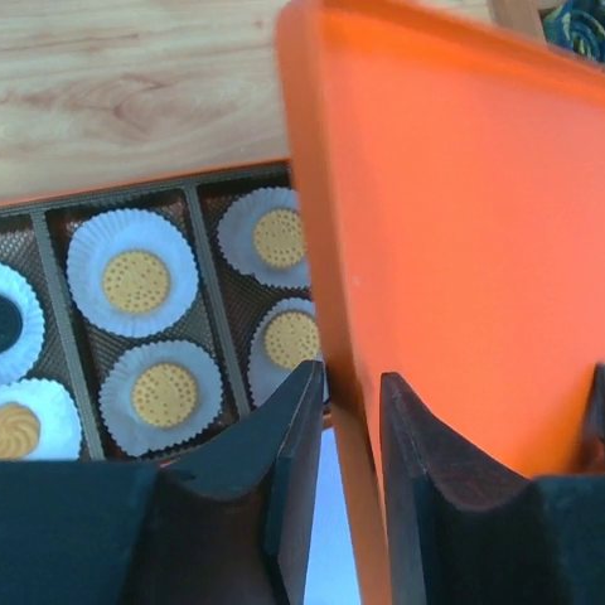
A time-of-flight sensor at the camera times light round trips. Which gives the shorter round trip: the brown swirl at column 5, row 434 or the orange lid at column 480, row 164?
the orange lid
If the orange lid at column 480, row 164 and the brown swirl at column 5, row 434 were packed in a box in reverse order from how the photo shows them, which side would the brown swirl at column 5, row 434 be on, left or right?
right
Seen from the camera, does reaching the orange lid at column 480, row 164 from its right put the hand between the brown swirl at column 5, row 434 and the orange lid at column 480, row 164?
no
Would a student be correct in claiming the camera is closer to the brown swirl at column 5, row 434 than to the orange lid at column 480, row 164?
no
If paint floods the photo upward from the bottom, does the brown swirl at column 5, row 434 stay clear of it longer than the orange lid at column 480, row 164?
no
